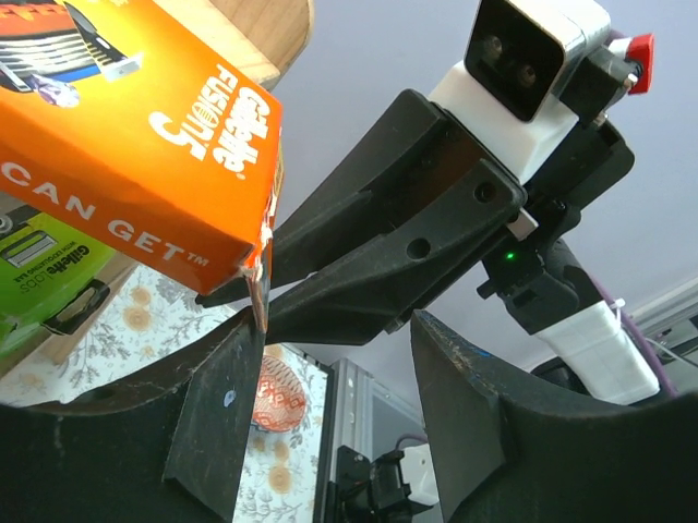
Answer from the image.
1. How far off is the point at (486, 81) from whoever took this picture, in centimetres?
Roughly 18 cm.
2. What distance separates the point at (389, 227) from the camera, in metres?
Roughly 0.20 m.
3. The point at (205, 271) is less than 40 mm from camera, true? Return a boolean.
false
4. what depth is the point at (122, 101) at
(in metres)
Roughly 0.10 m.
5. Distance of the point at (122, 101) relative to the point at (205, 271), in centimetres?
Straight line: 4 cm.
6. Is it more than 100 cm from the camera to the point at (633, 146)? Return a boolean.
false
